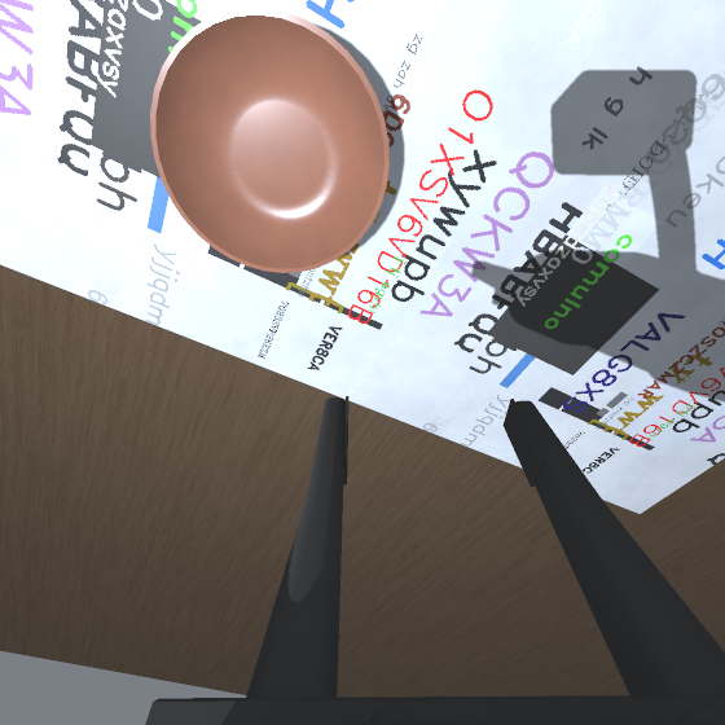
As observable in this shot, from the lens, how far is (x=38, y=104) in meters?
0.254

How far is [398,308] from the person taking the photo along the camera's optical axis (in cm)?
33.1

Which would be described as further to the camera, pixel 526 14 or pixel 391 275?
pixel 391 275

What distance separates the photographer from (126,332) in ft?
4.805

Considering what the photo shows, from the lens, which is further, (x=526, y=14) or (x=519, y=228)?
(x=519, y=228)

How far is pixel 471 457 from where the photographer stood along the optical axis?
1811 mm

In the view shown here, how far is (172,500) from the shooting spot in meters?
2.031

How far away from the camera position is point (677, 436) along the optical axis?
408mm

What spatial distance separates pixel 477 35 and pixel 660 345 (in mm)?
280

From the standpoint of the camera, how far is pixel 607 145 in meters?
0.261

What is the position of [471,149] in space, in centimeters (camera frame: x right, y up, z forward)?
(7.1, 13.8, 26.4)

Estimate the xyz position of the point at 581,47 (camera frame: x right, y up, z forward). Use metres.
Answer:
(0.125, 0.180, 0.233)

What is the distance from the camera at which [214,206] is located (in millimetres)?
273

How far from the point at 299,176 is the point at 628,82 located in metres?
0.206

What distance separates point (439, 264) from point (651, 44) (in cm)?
16.9

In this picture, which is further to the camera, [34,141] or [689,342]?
[689,342]

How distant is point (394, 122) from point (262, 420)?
1.562 meters
